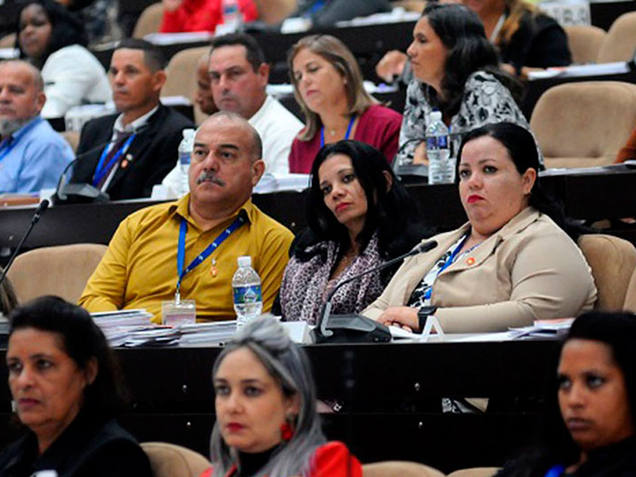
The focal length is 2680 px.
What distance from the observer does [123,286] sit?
29.5 ft

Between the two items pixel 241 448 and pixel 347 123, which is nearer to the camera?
pixel 241 448

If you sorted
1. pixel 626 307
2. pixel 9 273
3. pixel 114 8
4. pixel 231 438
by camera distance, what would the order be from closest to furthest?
pixel 231 438 → pixel 626 307 → pixel 9 273 → pixel 114 8

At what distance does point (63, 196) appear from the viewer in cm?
1041

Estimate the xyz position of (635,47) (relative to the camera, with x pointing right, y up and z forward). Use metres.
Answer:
(1.50, 0.90, 12.65)

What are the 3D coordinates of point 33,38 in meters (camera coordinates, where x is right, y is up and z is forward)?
(-1.68, 1.18, 15.82)

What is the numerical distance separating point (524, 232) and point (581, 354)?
243 centimetres

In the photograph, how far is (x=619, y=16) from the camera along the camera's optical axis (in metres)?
14.0

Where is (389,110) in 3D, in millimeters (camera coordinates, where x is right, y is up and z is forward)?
(284, 508, 10619)

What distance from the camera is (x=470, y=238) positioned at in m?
7.90

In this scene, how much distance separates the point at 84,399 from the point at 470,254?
5.93 feet

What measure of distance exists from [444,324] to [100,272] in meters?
1.96

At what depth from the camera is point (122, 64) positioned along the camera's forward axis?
1221 cm

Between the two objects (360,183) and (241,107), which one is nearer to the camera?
(360,183)

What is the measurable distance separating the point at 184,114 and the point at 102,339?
7406 mm

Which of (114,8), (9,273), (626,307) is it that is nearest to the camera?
(626,307)

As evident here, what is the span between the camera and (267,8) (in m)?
17.0

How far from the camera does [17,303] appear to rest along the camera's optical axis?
8.75m

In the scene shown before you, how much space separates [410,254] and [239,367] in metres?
1.55

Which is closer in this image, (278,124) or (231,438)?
(231,438)

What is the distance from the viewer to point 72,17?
1603cm

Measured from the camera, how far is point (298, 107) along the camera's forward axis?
12462mm

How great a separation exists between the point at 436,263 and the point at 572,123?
3164 mm
